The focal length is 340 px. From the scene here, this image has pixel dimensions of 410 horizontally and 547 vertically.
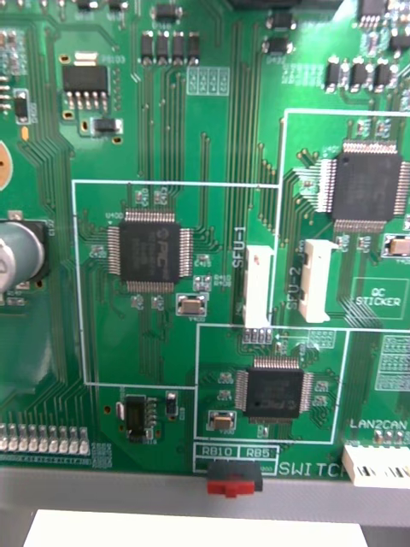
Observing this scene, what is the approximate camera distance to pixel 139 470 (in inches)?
2.61

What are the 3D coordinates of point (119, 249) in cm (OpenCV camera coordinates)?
(-1.3, -0.4, 5.5)

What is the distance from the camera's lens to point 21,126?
51 millimetres

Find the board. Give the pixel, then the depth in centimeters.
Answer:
(206, 129), 5.1 centimeters

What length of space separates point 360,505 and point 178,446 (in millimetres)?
39

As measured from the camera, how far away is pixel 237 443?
64 millimetres

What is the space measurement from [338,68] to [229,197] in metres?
0.024

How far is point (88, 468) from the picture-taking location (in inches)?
2.63

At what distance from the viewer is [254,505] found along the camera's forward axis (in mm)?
68

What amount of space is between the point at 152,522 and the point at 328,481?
118 millimetres

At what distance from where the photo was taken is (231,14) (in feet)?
0.155

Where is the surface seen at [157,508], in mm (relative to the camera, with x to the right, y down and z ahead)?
(-9, 48, 69)

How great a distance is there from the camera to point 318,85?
49 millimetres

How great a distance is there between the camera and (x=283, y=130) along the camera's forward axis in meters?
0.051

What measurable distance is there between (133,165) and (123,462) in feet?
0.185
